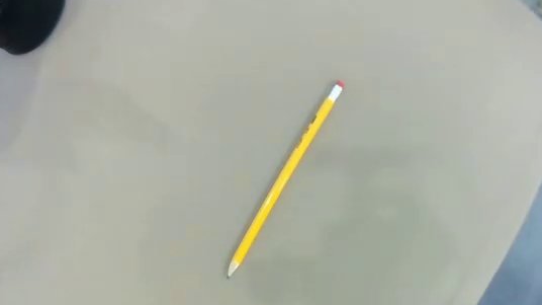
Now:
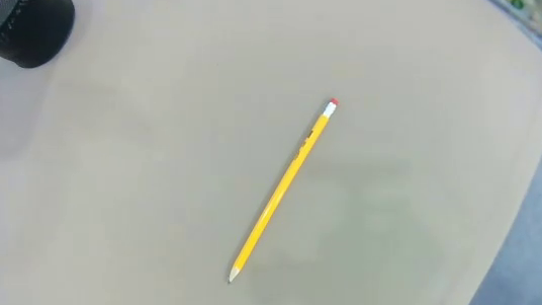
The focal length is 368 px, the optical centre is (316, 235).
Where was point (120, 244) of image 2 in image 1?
[113, 237]
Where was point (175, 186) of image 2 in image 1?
[170, 176]
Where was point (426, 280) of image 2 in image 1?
[435, 275]
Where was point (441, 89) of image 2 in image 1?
[453, 74]
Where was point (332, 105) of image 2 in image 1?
[337, 88]
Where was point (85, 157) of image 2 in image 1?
[76, 146]
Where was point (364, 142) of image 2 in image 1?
[371, 129]
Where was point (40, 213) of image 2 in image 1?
[31, 205]
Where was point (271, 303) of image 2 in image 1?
[272, 299]
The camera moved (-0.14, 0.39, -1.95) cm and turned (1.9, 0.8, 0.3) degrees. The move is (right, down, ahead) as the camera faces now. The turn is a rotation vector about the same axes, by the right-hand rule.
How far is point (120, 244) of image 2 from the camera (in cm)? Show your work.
Match in image 1: (113, 237)
Lens distortion: too large to triangulate
Depth ≈ 29.8 cm
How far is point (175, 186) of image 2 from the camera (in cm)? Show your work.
Match in image 1: (170, 176)
Lens distortion: too large to triangulate
Depth ≈ 29.8 cm
